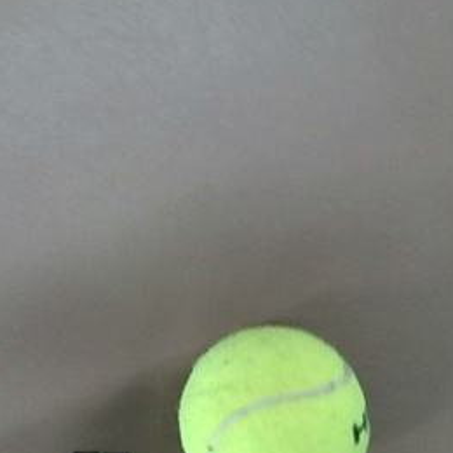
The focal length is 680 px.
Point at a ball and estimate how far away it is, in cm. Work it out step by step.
Location: (276, 422)
Edges: (178, 424), (370, 424)
Size in pixels = 370 - 178 = 192 px
Real size: about 6.4 cm
Depth = focal length * real size / size in pixels = 680 * 6.4 / 192 = 22.7 cm
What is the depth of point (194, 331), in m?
0.266
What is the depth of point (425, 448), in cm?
27.1
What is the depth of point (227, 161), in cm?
25.9
